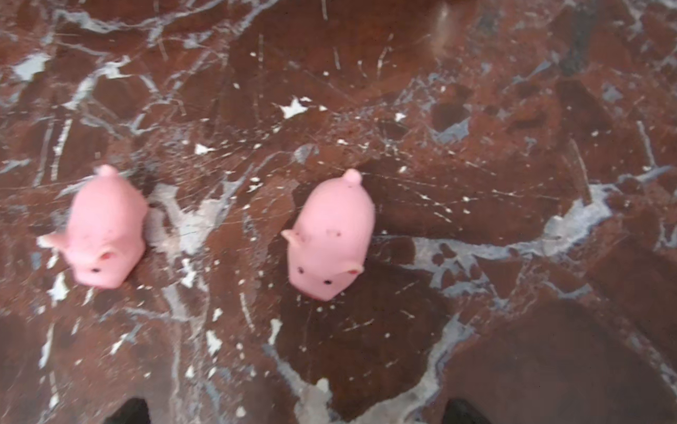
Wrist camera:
The point at x=528, y=258 or the point at x=334, y=21: which one is nearer the camera?
=> the point at x=528, y=258
Let me know the depth of the point at x=674, y=152.
=> approx. 173 mm
What is the distance between the camera and the point at x=130, y=170?
=> approx. 169 mm
